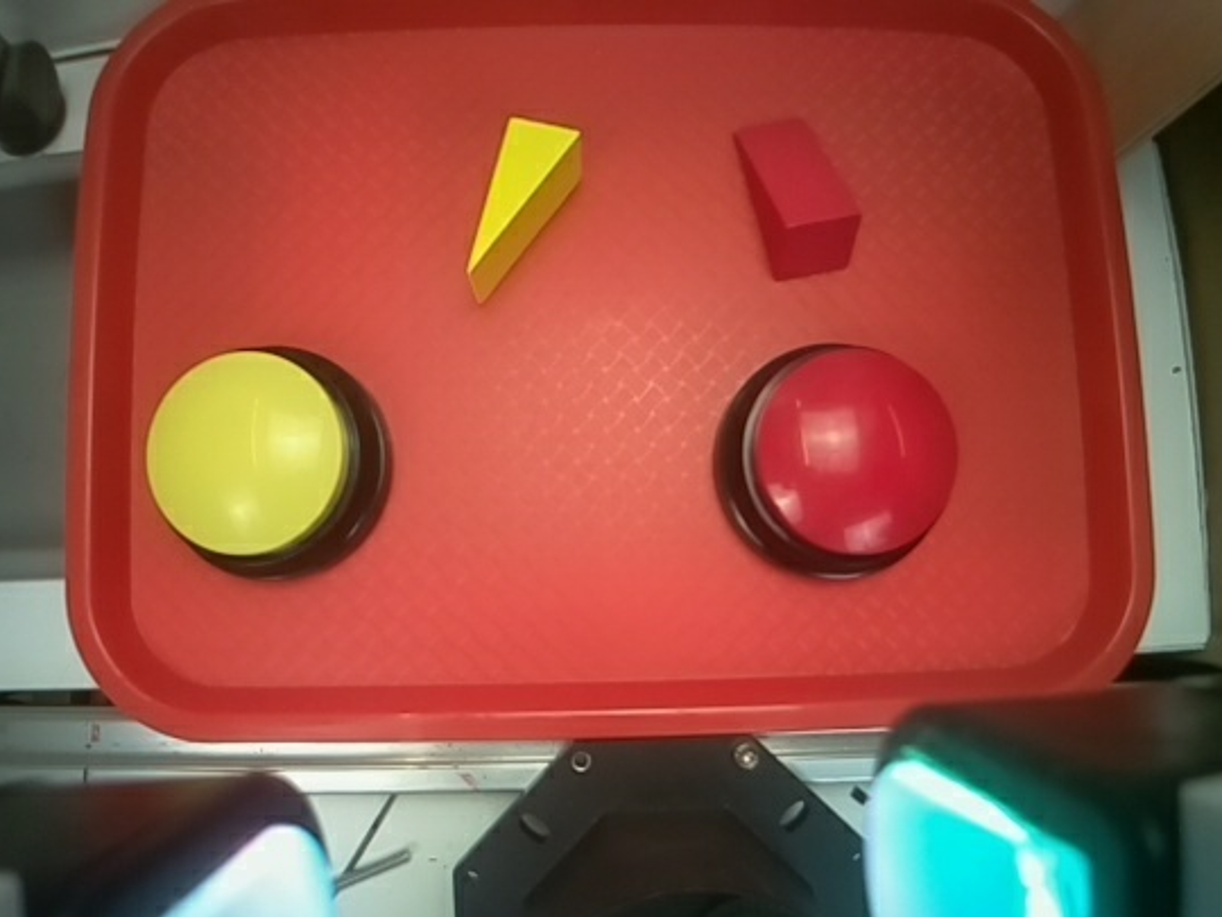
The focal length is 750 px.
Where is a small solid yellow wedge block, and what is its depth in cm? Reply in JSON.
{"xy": [521, 200], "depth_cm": 25.7}
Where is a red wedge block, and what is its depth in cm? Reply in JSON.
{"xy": [797, 200], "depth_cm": 26.8}
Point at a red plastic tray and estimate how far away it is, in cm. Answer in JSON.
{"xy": [600, 657], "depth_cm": 27.8}
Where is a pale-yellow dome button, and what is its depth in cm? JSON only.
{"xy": [250, 453], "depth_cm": 24.7}
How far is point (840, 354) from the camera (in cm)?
25.4
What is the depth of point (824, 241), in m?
0.271
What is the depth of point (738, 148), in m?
0.288
